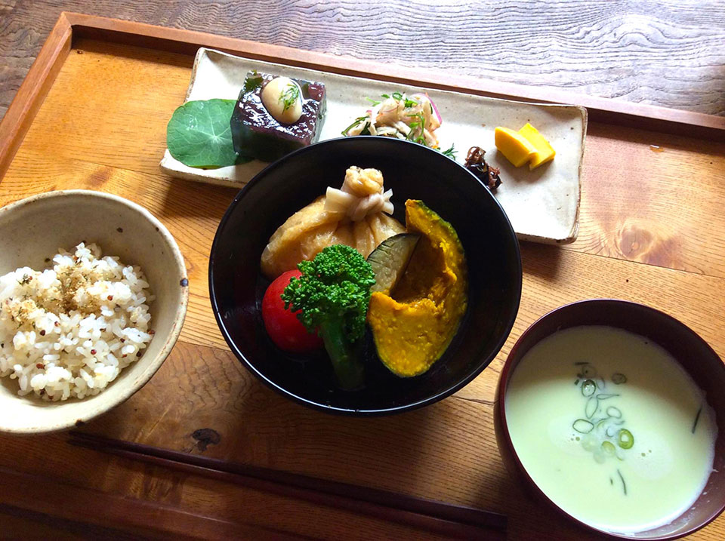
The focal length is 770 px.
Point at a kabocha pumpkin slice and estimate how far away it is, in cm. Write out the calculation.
Location: (422, 297)
Opposite edges: (402, 376), (440, 217)
Span in the image = sqrt((440 - 402)^2 + (376 - 217)^2) = 163 px
Physical span ≈ 7.9 cm
Depth = focal length * physical span / span in the image = 770 * 7.9 / 163 = 37.3 cm
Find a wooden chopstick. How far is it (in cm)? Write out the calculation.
Location: (316, 491)
Opposite edges: (72, 437), (504, 530)
Span in the image = sqrt((504 - 72)^2 + (530 - 437)^2) = 442 px
Physical span ≈ 22.8 cm
Depth = focal length * physical span / span in the image = 770 * 22.8 / 442 = 39.7 cm
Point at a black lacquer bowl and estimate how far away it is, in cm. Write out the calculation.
Location: (404, 184)
Opposite edges: (209, 272), (519, 270)
Span in the image = sqrt((519 - 209)^2 + (272 - 270)^2) = 310 px
Physical span ≈ 15.7 cm
Depth = focal length * physical span / span in the image = 770 * 15.7 / 310 = 39.0 cm
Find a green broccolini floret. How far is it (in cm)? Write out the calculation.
Location: (334, 305)
Opposite edges: (327, 247), (347, 388)
Span in the image = sqrt((347 - 327)^2 + (388 - 247)^2) = 142 px
Physical span ≈ 6.7 cm
Depth = focal length * physical span / span in the image = 770 * 6.7 / 142 = 36.3 cm
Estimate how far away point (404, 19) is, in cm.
54.9
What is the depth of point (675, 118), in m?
0.48
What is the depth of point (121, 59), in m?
0.51
